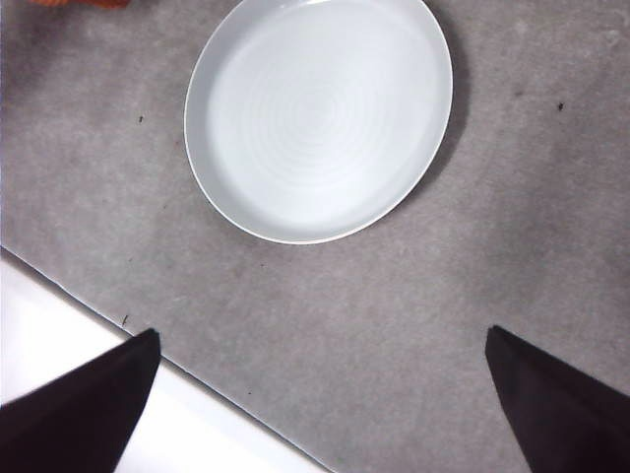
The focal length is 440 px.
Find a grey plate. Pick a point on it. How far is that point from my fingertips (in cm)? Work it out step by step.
Where the fingertips would meet: pixel (326, 341), depth ≈ 12.3 cm
Grey plate: pixel (321, 112), depth ≈ 30.1 cm
Ahead = object depth - fingertip depth = 30.1 - 12.3 = 17.8 cm
Right of the fingertips ≈ -0.2 cm
Down from the fingertips ≈ -11.3 cm
Distance = √(ahead² + right² + down²) = √(17.8² + (-0.2)² + (-11.3)²) = 21.1 cm
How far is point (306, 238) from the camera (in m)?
0.281
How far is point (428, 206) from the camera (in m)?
0.273
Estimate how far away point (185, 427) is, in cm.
31.2
